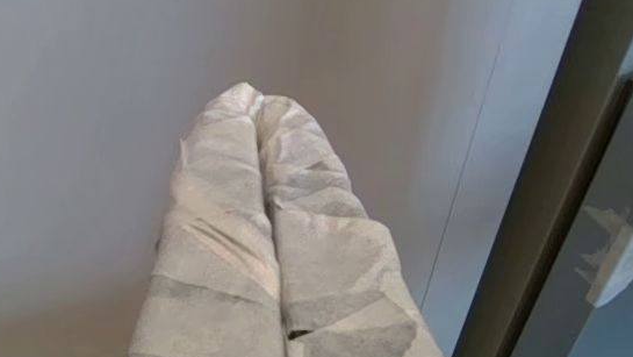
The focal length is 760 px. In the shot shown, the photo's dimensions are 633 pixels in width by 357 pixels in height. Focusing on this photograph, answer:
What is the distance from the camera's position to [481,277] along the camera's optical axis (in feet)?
2.671

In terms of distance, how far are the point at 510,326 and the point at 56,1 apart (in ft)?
2.001

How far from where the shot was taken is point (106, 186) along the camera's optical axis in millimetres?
426

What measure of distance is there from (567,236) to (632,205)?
3.39 inches

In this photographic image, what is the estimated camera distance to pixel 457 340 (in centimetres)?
88.7

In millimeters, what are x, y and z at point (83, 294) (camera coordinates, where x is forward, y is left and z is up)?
(476, 151, -75)

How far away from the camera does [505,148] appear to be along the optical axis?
0.628 metres

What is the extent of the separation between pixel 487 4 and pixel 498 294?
15.16 inches

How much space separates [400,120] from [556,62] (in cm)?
13.9

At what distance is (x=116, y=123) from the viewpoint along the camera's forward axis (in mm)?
401

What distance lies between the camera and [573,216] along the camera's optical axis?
0.700 metres

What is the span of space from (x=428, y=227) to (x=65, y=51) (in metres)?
0.369

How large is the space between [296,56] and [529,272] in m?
0.406

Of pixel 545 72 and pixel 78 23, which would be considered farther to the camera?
pixel 545 72

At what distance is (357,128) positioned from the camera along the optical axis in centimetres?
51.1

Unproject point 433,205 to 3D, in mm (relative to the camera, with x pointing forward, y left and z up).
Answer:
(626, -90, -20)

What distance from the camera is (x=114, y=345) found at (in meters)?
0.529

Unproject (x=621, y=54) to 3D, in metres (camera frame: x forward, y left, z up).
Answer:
(0.590, -0.218, 0.091)

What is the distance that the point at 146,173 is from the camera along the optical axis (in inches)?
17.20
